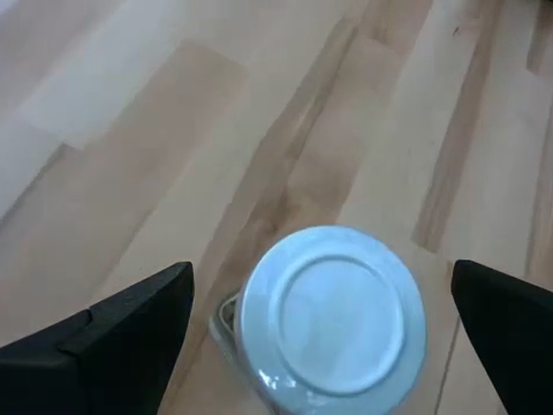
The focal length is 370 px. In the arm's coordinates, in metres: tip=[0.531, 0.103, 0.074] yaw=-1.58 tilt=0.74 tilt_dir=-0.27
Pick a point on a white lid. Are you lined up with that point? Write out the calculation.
White lid: pixel (334, 317)
Where the gripper would land, going straight down: (324, 276)
Offset right in the picture ≈ -0.006 m (as if seen from straight overhead; perspective puts the point's pixel right of the landing spot)
Offset up in the picture ≈ -0.014 m
Picture right, in the arm's axes = (cos(yaw), sin(yaw)) = (cos(-1.58), sin(-1.58)) = (-0.009, -1.000)
Picture up, in the arm's axes = (-sin(yaw), cos(yaw)) = (1.000, -0.009)
Move = offset right × picture right + offset up × picture up = -0.006 × (-0.009, -1.000) + (-0.014) × (1.000, -0.009) = (-0.014, 0.006) m
New position = tip + move = (0.531, 0.103) + (-0.014, 0.006) = (0.517, 0.109) m
Distance to move = √((-0.014)² + 0.006²) = 0.015 m
Lined up (within 0.02 m)? 0.015 < 0.02, so yes
